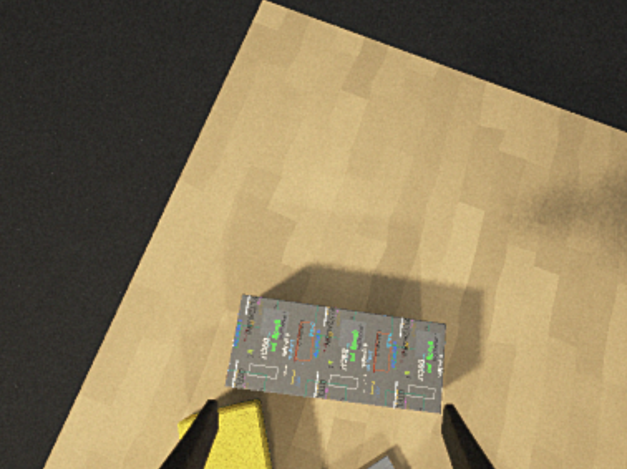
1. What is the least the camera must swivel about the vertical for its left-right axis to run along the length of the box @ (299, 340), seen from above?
approx. 8 degrees
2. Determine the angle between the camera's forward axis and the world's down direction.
approx. 17 degrees
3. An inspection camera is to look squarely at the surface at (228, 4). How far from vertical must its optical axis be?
approx. 0 degrees
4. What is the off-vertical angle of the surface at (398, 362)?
approx. 90 degrees
